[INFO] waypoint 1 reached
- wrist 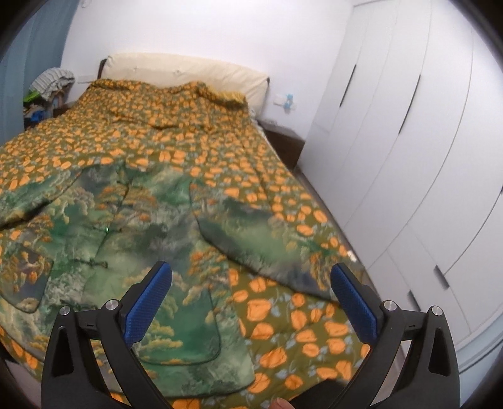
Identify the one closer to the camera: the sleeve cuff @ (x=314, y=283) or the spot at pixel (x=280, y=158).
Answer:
sleeve cuff @ (x=314, y=283)
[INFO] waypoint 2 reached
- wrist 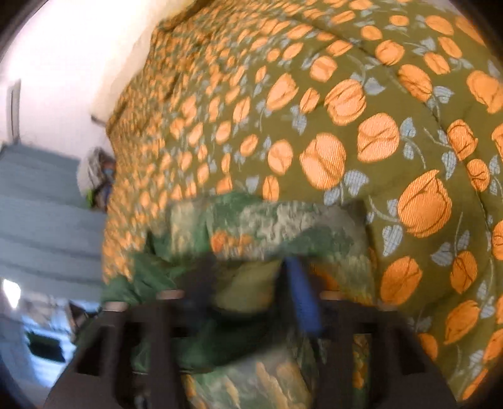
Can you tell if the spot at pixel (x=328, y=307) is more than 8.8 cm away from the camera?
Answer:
no
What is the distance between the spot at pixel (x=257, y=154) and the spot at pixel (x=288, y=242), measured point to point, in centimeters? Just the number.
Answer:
12.9
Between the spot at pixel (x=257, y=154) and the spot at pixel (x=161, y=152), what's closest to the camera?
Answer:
spot at pixel (x=257, y=154)
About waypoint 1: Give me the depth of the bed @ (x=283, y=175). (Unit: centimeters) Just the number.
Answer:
80.9
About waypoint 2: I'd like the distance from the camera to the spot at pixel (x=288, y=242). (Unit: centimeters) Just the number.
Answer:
13.9
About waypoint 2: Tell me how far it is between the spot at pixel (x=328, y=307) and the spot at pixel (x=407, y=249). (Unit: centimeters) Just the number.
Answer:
9.6
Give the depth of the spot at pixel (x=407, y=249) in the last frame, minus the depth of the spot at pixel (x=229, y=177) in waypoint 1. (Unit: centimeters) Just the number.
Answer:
-56.8
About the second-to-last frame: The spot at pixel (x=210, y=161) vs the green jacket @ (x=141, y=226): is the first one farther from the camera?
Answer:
yes
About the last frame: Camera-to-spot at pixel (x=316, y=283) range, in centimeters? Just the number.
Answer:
7.9
